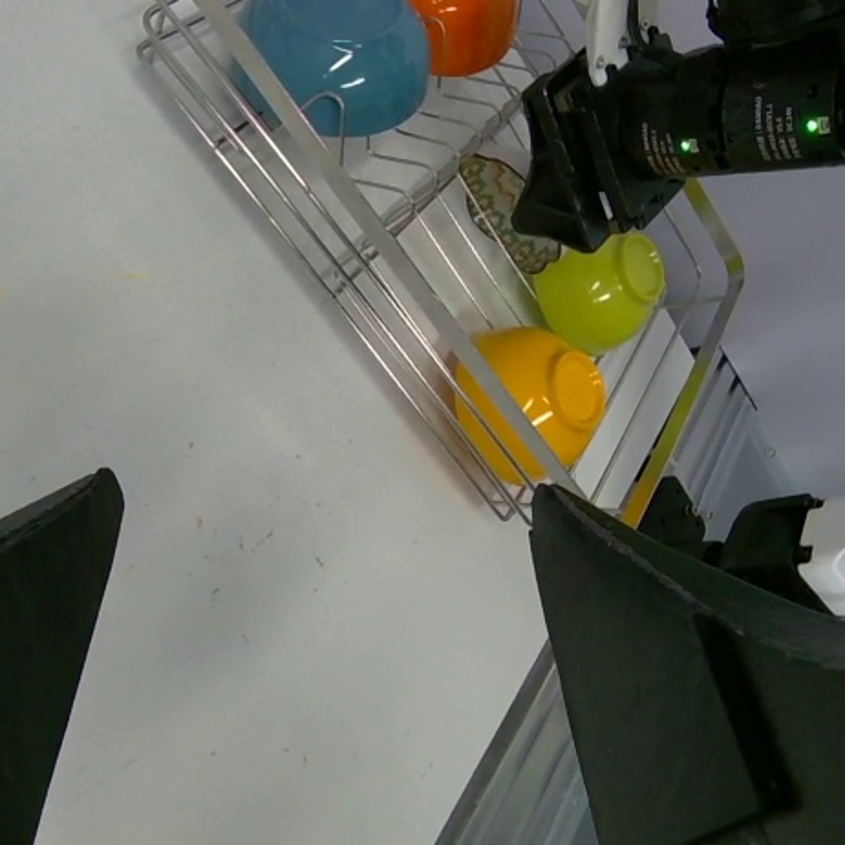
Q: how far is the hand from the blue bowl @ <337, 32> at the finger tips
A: Approx. 31.0 centimeters
